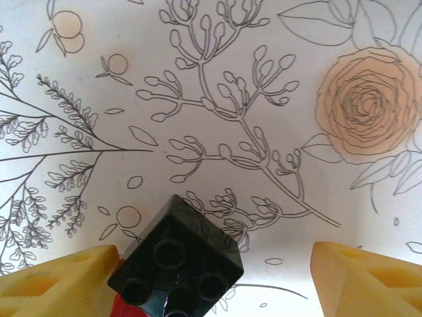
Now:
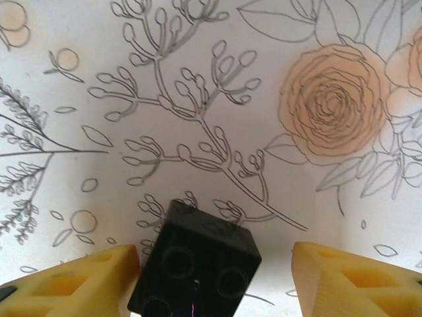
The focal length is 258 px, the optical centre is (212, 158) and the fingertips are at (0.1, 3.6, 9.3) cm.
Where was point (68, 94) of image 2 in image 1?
[117, 96]
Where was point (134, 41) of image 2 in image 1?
[180, 47]
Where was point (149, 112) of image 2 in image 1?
[192, 113]
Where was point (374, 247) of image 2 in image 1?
[406, 245]
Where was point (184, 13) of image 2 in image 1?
[228, 19]
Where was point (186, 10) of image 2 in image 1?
[229, 16]
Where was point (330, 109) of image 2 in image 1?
[365, 110]
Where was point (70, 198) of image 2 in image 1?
[117, 194]
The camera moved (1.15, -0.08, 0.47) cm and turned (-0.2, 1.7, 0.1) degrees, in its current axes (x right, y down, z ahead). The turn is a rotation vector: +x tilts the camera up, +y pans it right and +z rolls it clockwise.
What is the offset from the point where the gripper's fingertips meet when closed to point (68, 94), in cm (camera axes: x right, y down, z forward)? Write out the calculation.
Same point in image 1: (117, 96)
Lens distortion: small
Without the rotation = (117, 96) rotated by (0.2, -1.7, -0.1) degrees = (108, 95)
Disparity in x = 108 - 68 = 40 px
Pixels from centre = 108 - 212 = -104 px
Depth = (focal length · move right - pixels from centre · move ahead) / disparity = (258 · 1.15 - (-104) · 0.47) / 40 = (296.7 - (-48.88)) / 40 = 345.58 / 40 = 8.6 cm
Right of the camera = (x - centre x) · depth / focal length = (68 - 212) · 8.6 / 258 = -4.8 cm
Down from the camera = (y - centre y) · depth / focal length = (94 - 158) · 8.6 / 258 = -2.1 cm
From the fingertips = (right, down, depth) - fingertips = (-4.8, -2.1, 8.6) - (0.1, 3.6, 9.3) = (-4.9, -5.7, -0.7) cm
If I closed now, would that point be between the fingertips? no
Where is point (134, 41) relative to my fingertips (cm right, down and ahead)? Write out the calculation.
Same point in image 1: (180, 47)
Lens distortion: small
Without the rotation = (180, 47) rotated by (0.2, -1.7, -0.1) degrees = (172, 46)
Disparity in x = 172 - 134 = 38 px
Pixels from centre = 172 - 212 = -40 px
Depth = (focal length · move right - pixels from centre · move ahead) / disparity = (258 · 1.15 - (-40) · 0.47) / 38 = (296.7 - (-18.8)) / 38 = 315.5 / 38 = 8.3 cm
Right of the camera = (x - centre x) · depth / focal length = (134 - 212) · 8.3 / 258 = -2.5 cm
Down from the camera = (y - centre y) · depth / focal length = (41 - 158) · 8.3 / 258 = -3.8 cm
From the fingertips = (right, down, depth) - fingertips = (-2.5, -3.8, 8.3) - (0.1, 3.6, 9.3) = (-2.6, -7.4, -1.0) cm
If I closed now, would that point be between the fingertips? no
